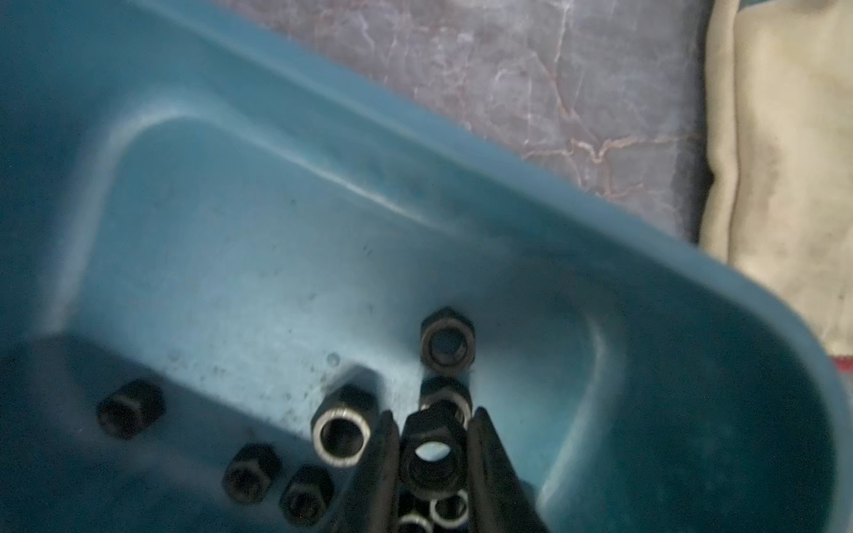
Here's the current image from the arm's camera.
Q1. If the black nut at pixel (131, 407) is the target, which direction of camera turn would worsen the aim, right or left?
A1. right

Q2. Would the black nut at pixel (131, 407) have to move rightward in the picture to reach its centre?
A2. yes

